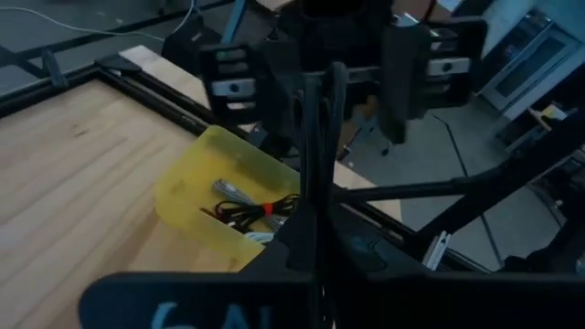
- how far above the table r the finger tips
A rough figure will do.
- 326 mm
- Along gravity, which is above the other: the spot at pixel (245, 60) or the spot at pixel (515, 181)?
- the spot at pixel (245, 60)
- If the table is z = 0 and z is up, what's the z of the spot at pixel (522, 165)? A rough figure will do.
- 283 mm
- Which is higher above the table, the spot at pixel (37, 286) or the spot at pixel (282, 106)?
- the spot at pixel (282, 106)
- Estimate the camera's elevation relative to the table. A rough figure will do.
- 400 mm
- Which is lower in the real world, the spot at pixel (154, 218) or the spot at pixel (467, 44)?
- the spot at pixel (154, 218)
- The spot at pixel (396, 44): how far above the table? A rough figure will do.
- 371 mm
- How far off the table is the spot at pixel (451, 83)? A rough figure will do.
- 364 mm
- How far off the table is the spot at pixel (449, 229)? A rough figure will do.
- 110 mm
